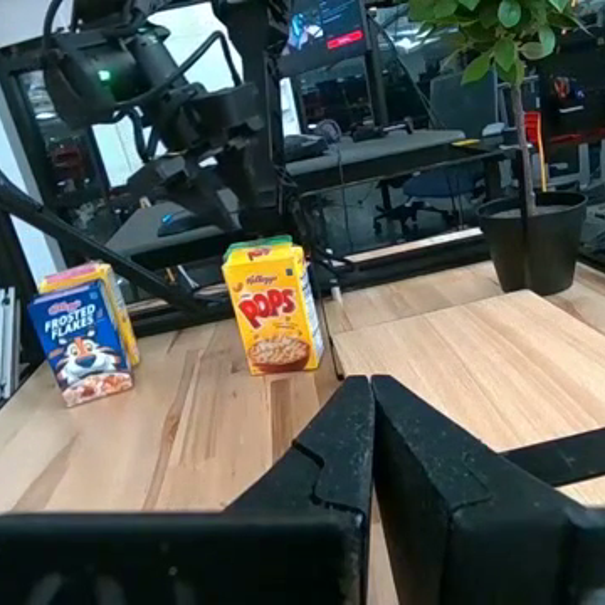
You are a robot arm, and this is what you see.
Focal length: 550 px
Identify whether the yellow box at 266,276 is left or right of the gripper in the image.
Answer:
left
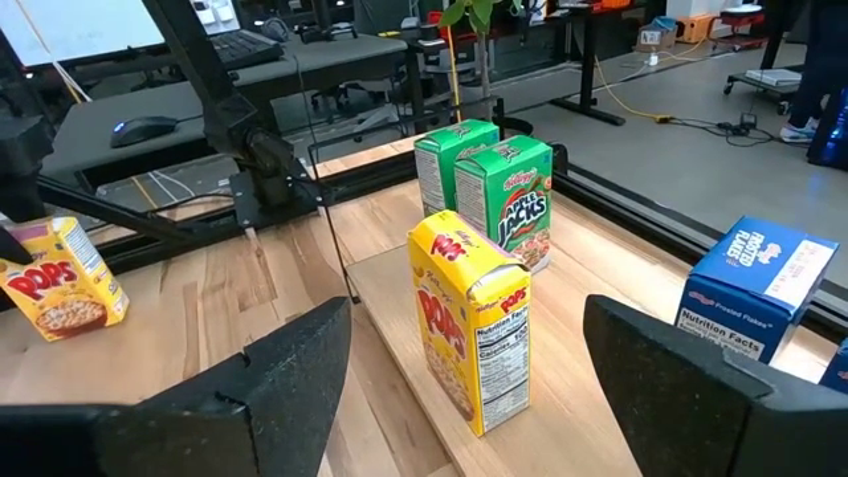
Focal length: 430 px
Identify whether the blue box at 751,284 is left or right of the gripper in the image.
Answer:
right
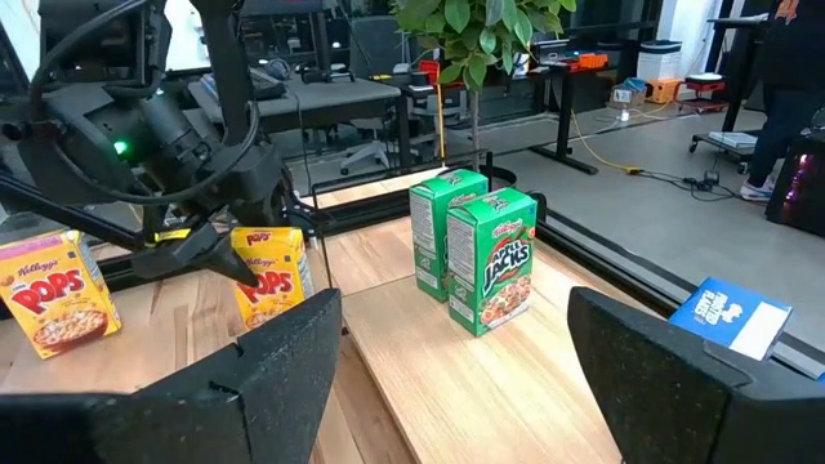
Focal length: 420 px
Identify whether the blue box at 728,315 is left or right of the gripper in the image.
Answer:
right
